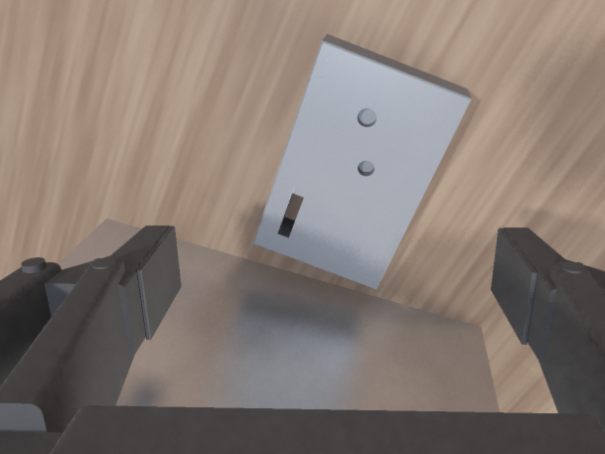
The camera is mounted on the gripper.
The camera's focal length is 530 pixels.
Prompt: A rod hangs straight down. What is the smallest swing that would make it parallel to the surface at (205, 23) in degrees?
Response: 90 degrees

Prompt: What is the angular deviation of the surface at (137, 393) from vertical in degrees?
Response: 0 degrees

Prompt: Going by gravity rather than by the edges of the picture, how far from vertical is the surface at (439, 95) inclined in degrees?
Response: 90 degrees

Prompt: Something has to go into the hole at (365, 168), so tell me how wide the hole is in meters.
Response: 0.005 m

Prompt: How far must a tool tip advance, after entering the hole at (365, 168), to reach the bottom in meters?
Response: 0.004 m

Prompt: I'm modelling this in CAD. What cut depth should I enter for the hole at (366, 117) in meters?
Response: 0.003 m

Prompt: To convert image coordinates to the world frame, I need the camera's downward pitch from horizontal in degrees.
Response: 60 degrees

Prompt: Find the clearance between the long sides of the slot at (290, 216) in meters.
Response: 0.004 m

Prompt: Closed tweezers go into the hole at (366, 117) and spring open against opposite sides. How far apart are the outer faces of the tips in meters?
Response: 0.006 m

